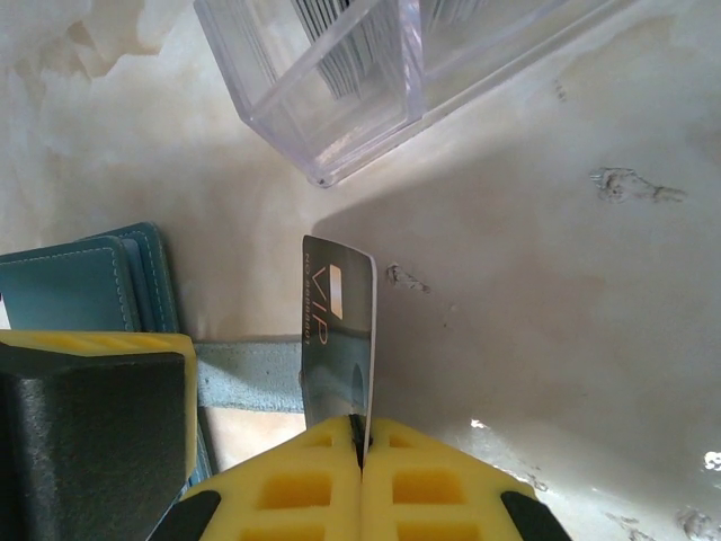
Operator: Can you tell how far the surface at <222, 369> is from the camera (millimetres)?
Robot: 144 millimetres
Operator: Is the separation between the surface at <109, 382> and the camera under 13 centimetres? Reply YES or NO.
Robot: YES
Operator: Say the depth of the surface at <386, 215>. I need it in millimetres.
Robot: 111 millimetres
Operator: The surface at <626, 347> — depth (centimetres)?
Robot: 9.2 centimetres
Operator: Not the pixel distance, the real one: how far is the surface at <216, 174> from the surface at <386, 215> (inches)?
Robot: 2.3 inches
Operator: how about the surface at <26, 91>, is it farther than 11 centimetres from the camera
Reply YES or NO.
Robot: YES
